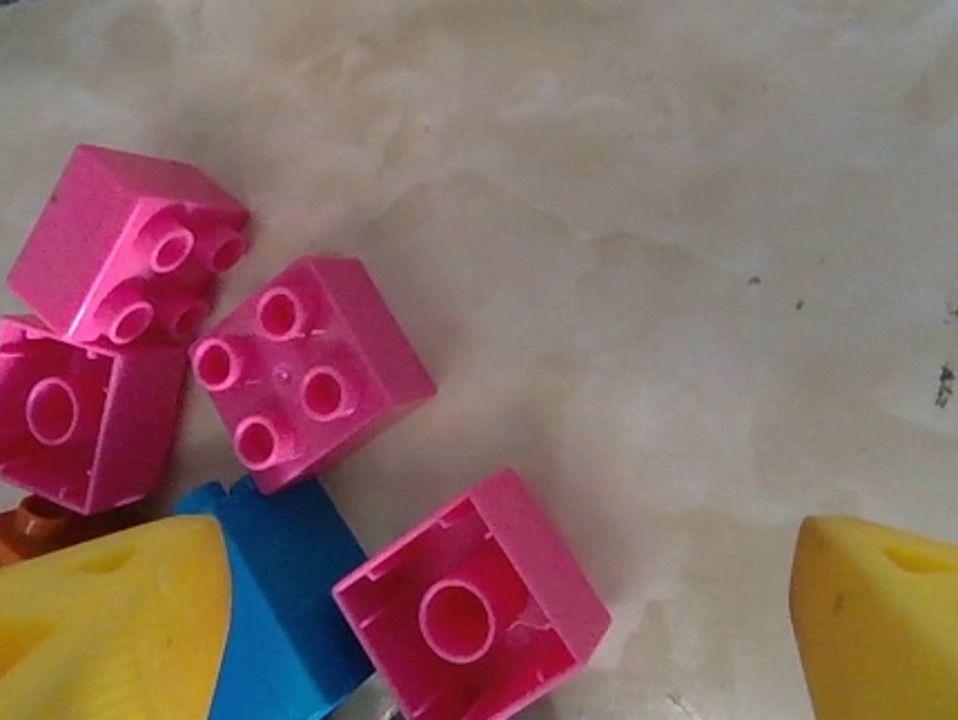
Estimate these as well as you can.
Q1. If the image were rotated a full 360 degrees, which side would the blue lego at <295, 660> be on, right or left?
A1. left

Q2. If the aim is to nudge the blue lego at <295, 660> so it ends up further from the pink brick at <477, 611>, should the gripper contact the blue lego at <295, 660> on its left or right side from the camera's perspective?
A2. right

